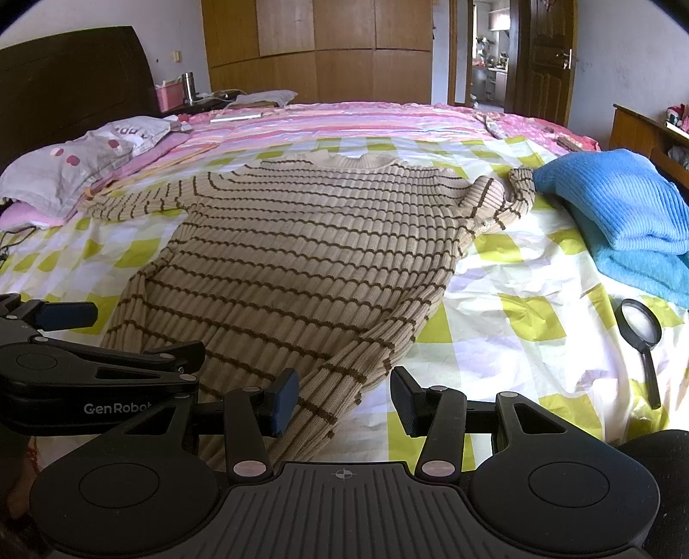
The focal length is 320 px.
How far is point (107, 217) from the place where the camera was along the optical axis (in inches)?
16.68

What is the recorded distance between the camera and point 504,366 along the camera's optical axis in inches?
8.44

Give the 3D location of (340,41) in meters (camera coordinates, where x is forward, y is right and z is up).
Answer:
(1.741, -0.041, 1.810)

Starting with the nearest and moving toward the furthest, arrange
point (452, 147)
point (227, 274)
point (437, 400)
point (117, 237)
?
point (437, 400) < point (227, 274) < point (117, 237) < point (452, 147)

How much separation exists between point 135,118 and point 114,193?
477mm

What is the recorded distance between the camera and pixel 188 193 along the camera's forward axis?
0.440 metres

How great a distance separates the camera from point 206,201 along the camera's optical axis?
41.4 centimetres

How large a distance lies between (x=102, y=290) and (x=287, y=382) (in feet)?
1.073

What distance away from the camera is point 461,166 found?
0.515 metres

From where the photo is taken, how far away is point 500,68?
3.972 m

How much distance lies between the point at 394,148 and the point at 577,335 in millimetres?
479

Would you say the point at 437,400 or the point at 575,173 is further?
the point at 575,173

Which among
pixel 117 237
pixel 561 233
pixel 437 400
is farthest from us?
pixel 117 237

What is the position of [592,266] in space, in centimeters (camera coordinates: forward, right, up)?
(27.6, 27.2, 3.3)

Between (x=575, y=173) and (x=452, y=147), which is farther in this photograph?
(x=452, y=147)

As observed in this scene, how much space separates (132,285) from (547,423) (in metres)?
0.317

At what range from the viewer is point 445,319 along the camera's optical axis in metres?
0.253

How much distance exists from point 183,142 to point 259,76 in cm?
154.8

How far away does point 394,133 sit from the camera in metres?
0.731

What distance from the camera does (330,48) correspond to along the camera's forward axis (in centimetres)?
178.0

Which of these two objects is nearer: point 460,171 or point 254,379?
point 254,379

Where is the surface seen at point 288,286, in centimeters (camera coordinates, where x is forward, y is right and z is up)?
(27.5, -5.0, 0.9)

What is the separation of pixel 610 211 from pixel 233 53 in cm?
256.8
